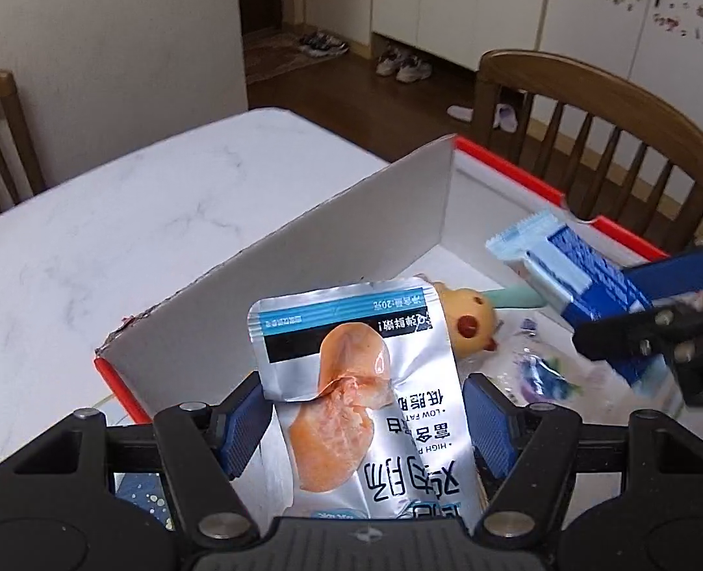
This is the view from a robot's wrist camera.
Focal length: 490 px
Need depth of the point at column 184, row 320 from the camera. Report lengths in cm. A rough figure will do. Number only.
24
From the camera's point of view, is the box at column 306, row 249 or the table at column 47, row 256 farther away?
table
